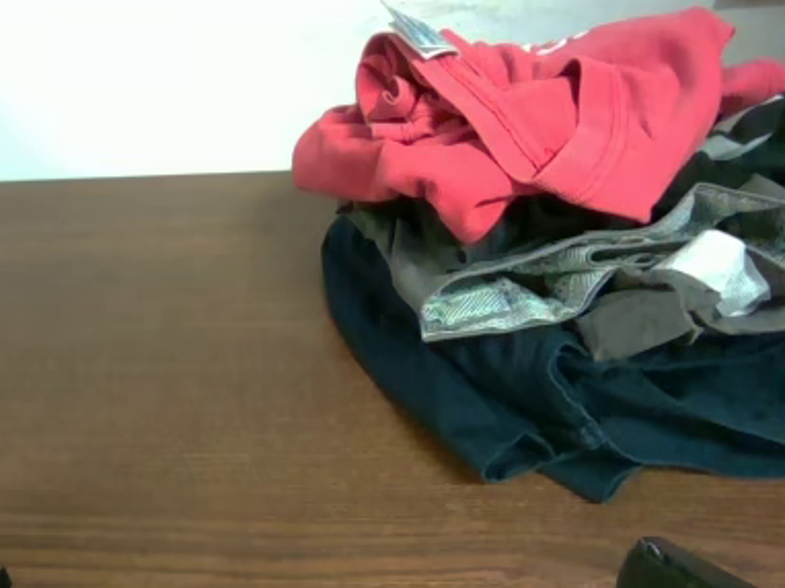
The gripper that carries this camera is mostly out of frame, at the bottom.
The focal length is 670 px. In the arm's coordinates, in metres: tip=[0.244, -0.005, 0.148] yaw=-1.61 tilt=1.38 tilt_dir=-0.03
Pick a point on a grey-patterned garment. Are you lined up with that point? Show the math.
Grey-patterned garment: pixel (644, 266)
Where the gripper would land if lowered vertically: below the image
Offset right in the image ≈ 0.144 m
Offset up in the image ≈ 0.201 m
Image right, in the arm's axes = (cos(yaw), sin(yaw)) = (cos(-1.61), sin(-1.61)) = (-0.039, -0.999)
Image up, in the arm's axes = (-sin(yaw), cos(yaw)) = (0.999, -0.039)
Move = offset right × image right + offset up × image up = 0.144 × (-0.039, -0.999) + 0.201 × (0.999, -0.039) = (0.195, -0.152) m
Goal = tip + move = (0.244, -0.005) + (0.195, -0.152) = (0.439, -0.157) m
Length of the move = √(0.195² + (-0.152)²) = 0.247 m
Lined up (within 0.02 m)? 0.247 ≥ 0.02, so no
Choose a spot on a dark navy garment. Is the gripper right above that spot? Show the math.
Dark navy garment: pixel (582, 397)
Where the gripper would land if lowered vertically: below the image
Offset right in the image ≈ 0.119 m
Offset up in the image ≈ 0.175 m
Image right, in the arm's axes = (cos(yaw), sin(yaw)) = (cos(-1.61), sin(-1.61)) = (-0.039, -0.999)
Image up, in the arm's axes = (-sin(yaw), cos(yaw)) = (0.999, -0.039)
Move = offset right × image right + offset up × image up = 0.119 × (-0.039, -0.999) + 0.175 × (0.999, -0.039) = (0.170, -0.126) m
Goal = tip + move = (0.244, -0.005) + (0.170, -0.126) = (0.414, -0.131) m
Length of the move = √(0.170² + (-0.126)²) = 0.212 m
Lined up (within 0.02 m)? 0.212 ≥ 0.02, so no
